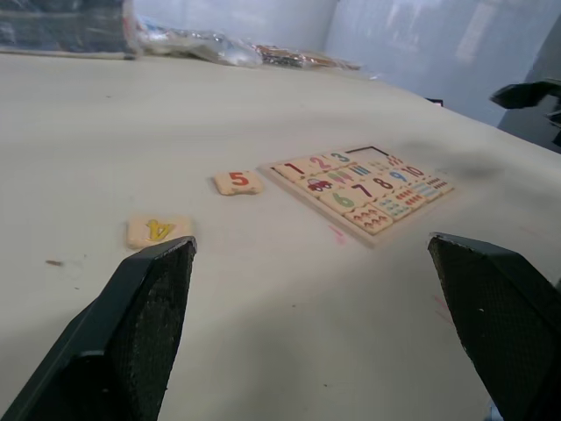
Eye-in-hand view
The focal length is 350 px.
How far off is the spot at pixel (285,379) from whoever took this picture? A rough figure will do.
15 cm.

Would you say the spot at pixel (132,25) sits under 100 cm away from the camera?
Yes.

From where this photo was taken, how far away is the spot at pixel (257,367)? A rough figure will do.
15 cm.

Need to know how much deeper the spot at pixel (209,209) is than the spot at pixel (269,400). A rough figure will do.
10 cm.

Distance of the spot at pixel (138,292) from the lens? A rough figure will do.
7 cm.

Tell me how far into the scene the spot at pixel (330,195) sits, measured from the camera. A rough figure will do.
29 cm.

